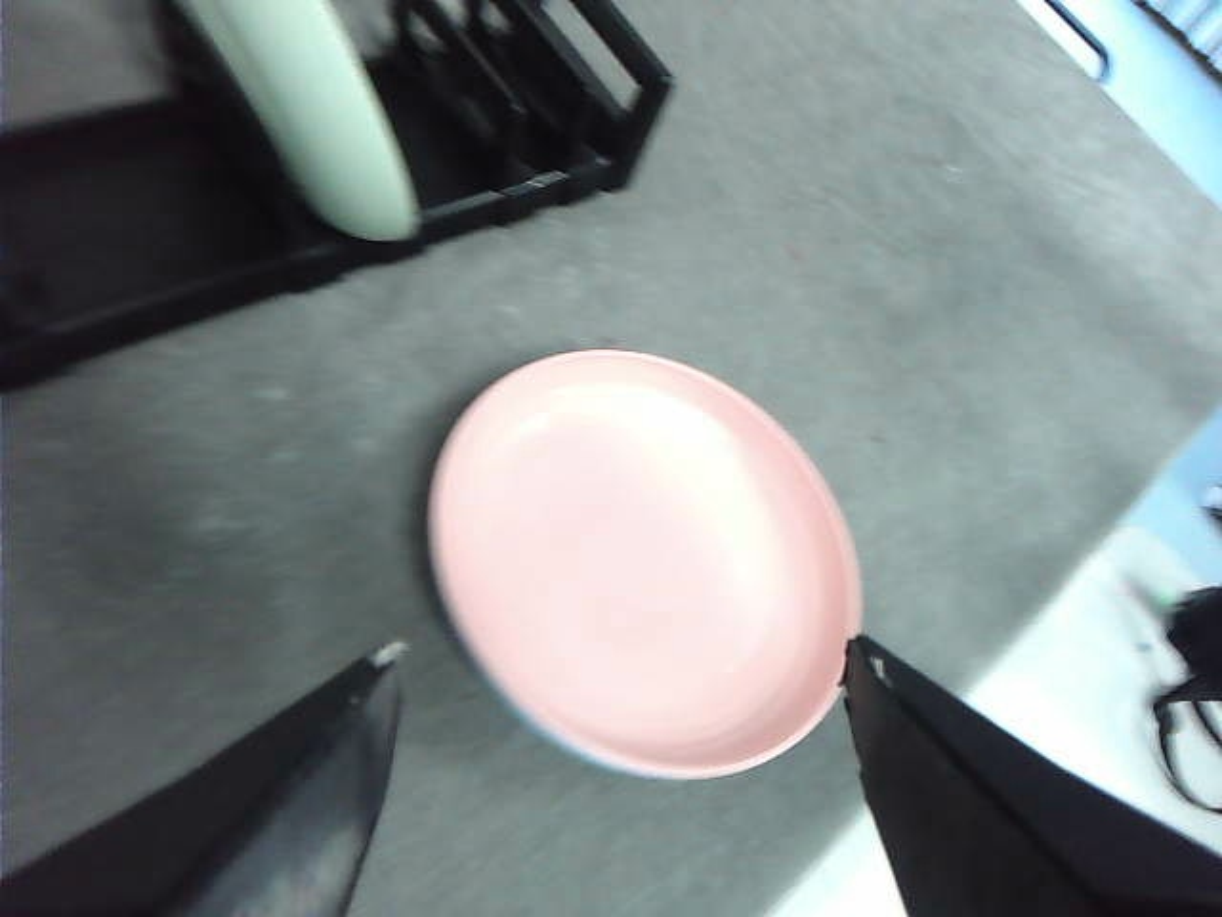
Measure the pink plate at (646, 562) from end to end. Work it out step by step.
True size ≈ 20.2 cm
Edge pixels: (479, 397), (811, 729)
Size in the image = sqrt((811 - 479)^2 + (729 - 397)^2) = 470 px
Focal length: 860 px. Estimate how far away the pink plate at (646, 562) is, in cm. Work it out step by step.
Depth = focal length * true size / size in the image = 860 * 20.2 / 470 = 37.0 cm
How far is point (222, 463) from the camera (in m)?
0.366
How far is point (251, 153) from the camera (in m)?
0.376
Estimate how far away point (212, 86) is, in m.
0.374
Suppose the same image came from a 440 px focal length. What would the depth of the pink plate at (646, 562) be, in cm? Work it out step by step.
Depth = focal length * true size / size in the image = 440 * 20.2 / 470 = 18.9 cm
